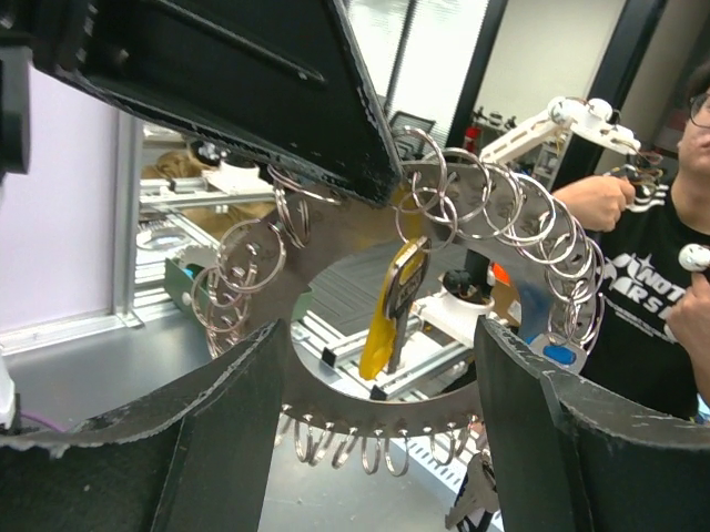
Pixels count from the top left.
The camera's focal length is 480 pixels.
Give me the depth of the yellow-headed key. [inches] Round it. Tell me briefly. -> Relative to the camera, the yellow-headed key sits at a depth of 6 inches.
